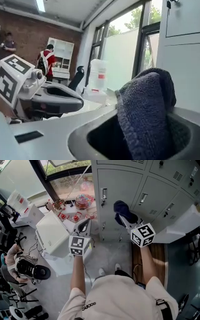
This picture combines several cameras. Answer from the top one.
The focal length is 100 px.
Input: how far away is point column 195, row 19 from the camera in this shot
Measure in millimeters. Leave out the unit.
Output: 166
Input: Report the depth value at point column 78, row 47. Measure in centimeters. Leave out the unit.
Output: 438.3
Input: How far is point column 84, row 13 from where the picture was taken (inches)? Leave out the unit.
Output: 130.6
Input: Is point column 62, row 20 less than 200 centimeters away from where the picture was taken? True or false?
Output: False.
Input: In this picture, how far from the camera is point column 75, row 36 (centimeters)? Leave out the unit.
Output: 424.5
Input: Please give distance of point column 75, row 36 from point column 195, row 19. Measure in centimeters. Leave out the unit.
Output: 458.1
